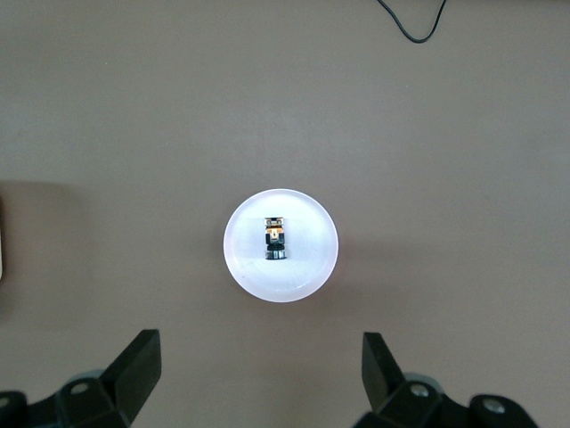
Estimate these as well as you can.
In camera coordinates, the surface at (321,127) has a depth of 555 mm.
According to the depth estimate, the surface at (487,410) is 94 mm from the camera.
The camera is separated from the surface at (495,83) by 540 mm.
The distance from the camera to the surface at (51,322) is 600 mm.
